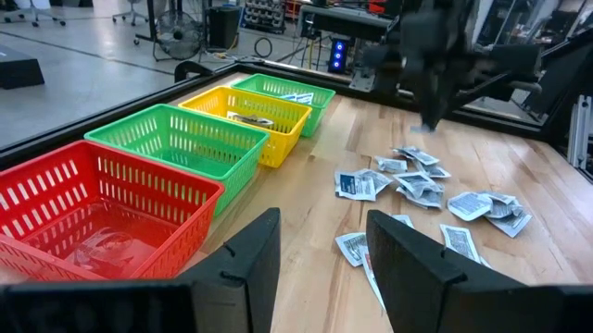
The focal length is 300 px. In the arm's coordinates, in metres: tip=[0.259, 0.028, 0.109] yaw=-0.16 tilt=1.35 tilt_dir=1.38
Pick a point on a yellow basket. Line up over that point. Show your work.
Yellow basket: pixel (223, 100)
Spot straight below the gripper: below the image
Offset right in the image ≈ -0.119 m
Offset up in the image ≈ 0.382 m
Image right, in the arm's axes = (cos(yaw), sin(yaw)) = (cos(-0.16), sin(-0.16)) = (0.987, -0.159)
Image up, in the arm's axes = (-sin(yaw), cos(yaw)) = (0.159, 0.987)
Move = offset right × image right + offset up × image up = -0.119 × (0.987, -0.159) + 0.382 × (0.159, 0.987) = (-0.057, 0.396) m
Target = tip + move = (0.259, 0.028) + (-0.057, 0.396) = (0.202, 0.424) m
Distance to move = √((-0.057)² + 0.396²) = 0.400 m
Lined up to begin with (within 0.02 m)? 0.400 ≥ 0.02, so no
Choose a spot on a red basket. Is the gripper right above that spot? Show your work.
Red basket: pixel (106, 212)
Spot straight below the gripper: below the image
Offset right in the image ≈ -0.178 m
Offset up in the image ≈ 0.133 m
Image right, in the arm's axes = (cos(yaw), sin(yaw)) = (cos(-0.16), sin(-0.16)) = (0.987, -0.159)
Image up, in the arm's axes = (-sin(yaw), cos(yaw)) = (0.159, 0.987)
Move = offset right × image right + offset up × image up = -0.178 × (0.987, -0.159) + 0.133 × (0.159, 0.987) = (-0.155, 0.160) m
Target = tip + move = (0.259, 0.028) + (-0.155, 0.160) = (0.104, 0.188) m
Distance to move = √((-0.155)² + 0.160²) = 0.223 m
Lined up (within 0.02 m)? 0.223 ≥ 0.02, so no
